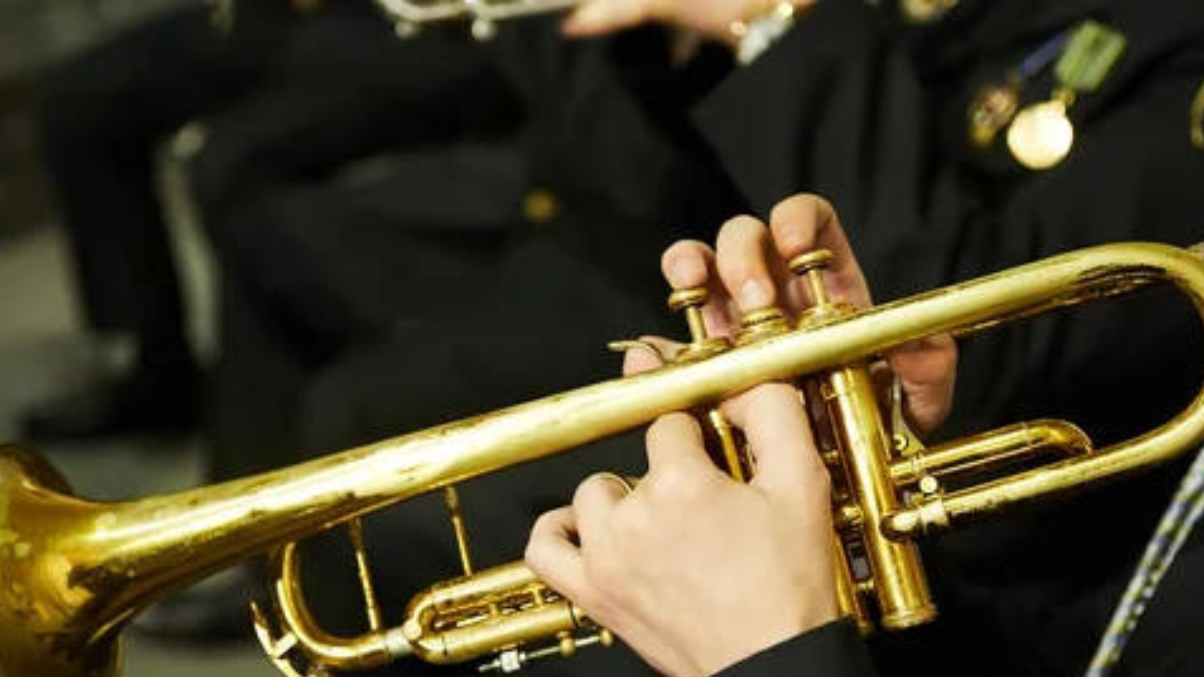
which is nearer, the brass trumpet bell at (34,584) or the military medal at (1071,82)
Answer:
The brass trumpet bell.
What distance is there between the military medal at (1071,82) and the brass trumpet bell at (34,584)? Use cm.
Answer:
~57.3 cm
